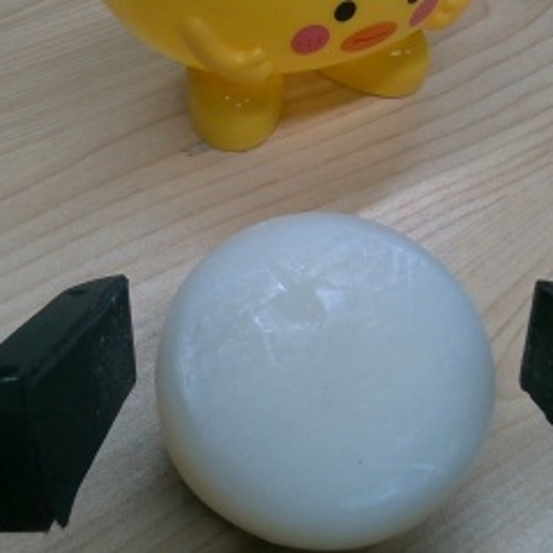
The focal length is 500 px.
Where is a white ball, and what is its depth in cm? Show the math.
Position in the image: (323, 358)
Edge pixels: (157, 381), (491, 381)
Size in pixels = 491 − 157 = 334 px
Physical size ≈ 6.2 cm
Distance = focal length × physical size / size in pixels = 500 × 6.2 / 334 = 9.3 cm
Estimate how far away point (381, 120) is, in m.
0.17
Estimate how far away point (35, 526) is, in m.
0.07
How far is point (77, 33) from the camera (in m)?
0.19
